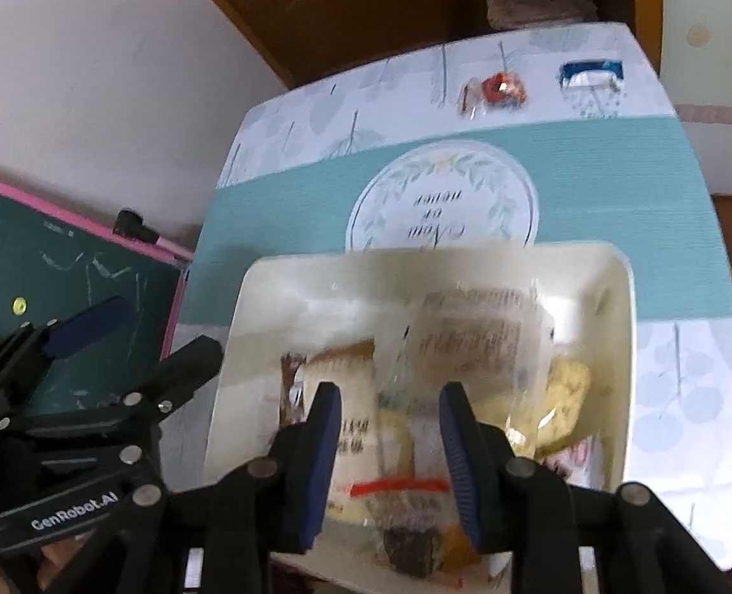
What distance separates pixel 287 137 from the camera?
0.562 m

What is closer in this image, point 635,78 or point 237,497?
point 237,497

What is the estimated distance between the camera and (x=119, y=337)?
667mm

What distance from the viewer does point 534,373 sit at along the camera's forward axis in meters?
0.235

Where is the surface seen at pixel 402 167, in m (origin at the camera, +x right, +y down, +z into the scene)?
(0.041, -0.149, 0.431)

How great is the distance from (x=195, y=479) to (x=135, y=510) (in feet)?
1.392

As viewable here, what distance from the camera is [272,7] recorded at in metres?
1.138

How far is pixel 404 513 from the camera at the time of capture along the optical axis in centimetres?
25.1

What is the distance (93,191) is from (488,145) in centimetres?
98.8

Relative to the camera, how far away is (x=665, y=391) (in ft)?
0.761

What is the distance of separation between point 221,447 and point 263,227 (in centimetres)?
29.6

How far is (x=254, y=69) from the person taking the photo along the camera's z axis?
1.338 metres

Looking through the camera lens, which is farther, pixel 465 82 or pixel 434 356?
pixel 465 82

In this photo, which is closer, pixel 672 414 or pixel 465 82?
pixel 672 414

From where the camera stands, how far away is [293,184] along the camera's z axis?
509 mm

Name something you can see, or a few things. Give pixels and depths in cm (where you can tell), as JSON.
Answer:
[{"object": "green chalkboard", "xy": [48, 274]}, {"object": "blue-and-white packet", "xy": [588, 76], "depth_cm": 34.1}, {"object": "red strip", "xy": [399, 486], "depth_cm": 25.5}, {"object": "white rectangular bin", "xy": [253, 312], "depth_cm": 35.8}, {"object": "red snack packet", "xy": [494, 92], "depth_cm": 37.7}]

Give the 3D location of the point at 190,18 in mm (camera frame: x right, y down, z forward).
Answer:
(-636, -974, 1017)

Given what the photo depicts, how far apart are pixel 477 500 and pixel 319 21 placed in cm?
156.3
